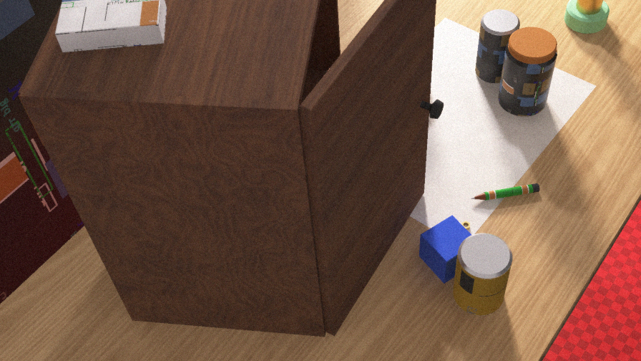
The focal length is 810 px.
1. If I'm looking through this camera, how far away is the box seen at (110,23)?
Roughly 2.8 ft.
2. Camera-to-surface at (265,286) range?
Roughly 3.5 ft.
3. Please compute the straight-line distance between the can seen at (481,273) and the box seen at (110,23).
About 1.9 ft.
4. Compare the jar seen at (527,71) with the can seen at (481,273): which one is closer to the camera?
The can is in front.
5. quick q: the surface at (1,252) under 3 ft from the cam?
no
